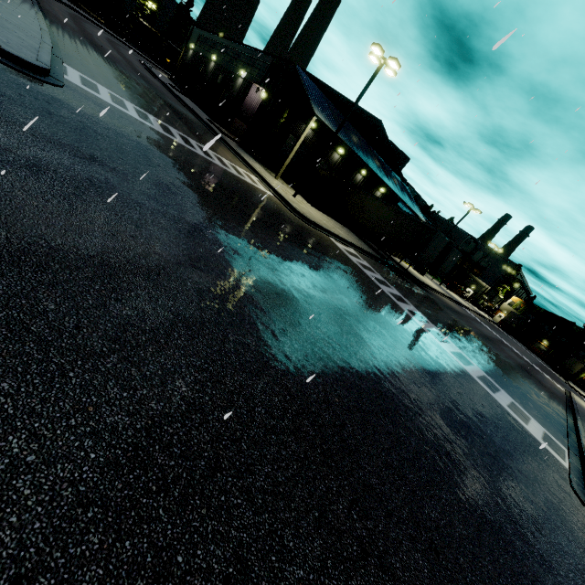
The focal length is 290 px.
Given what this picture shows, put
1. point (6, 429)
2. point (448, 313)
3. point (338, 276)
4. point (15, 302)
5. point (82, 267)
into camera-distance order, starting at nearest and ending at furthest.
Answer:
point (6, 429) → point (15, 302) → point (82, 267) → point (338, 276) → point (448, 313)

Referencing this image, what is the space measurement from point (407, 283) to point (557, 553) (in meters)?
19.9

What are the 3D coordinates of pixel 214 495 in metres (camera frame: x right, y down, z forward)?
(-0.68, 1.77, 2.54)

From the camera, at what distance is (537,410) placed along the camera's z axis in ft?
47.4

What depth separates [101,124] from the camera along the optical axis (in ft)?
28.5

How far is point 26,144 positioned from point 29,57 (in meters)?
6.42

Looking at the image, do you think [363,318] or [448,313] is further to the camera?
[448,313]

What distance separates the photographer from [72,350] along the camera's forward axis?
110 inches

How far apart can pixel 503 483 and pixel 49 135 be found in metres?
11.8

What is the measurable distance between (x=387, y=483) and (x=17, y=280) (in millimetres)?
5030

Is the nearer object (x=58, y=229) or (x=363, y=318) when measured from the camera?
(x=58, y=229)

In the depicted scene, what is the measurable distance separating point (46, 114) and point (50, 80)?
11.1 ft

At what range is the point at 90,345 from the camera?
2.94 meters

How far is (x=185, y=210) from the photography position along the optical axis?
7328 mm

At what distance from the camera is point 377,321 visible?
32.4 ft

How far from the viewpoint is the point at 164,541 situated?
6.91 ft

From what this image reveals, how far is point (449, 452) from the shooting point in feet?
18.6

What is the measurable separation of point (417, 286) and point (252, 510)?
2710 centimetres

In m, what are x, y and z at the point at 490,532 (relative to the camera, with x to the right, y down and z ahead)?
(3.03, 3.68, 4.48)

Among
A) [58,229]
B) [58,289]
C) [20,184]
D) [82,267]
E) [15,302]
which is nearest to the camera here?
[15,302]

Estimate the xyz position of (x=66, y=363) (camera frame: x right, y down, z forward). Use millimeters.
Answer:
(-2065, 647, 2670)

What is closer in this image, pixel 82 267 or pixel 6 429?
pixel 6 429

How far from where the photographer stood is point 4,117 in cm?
554
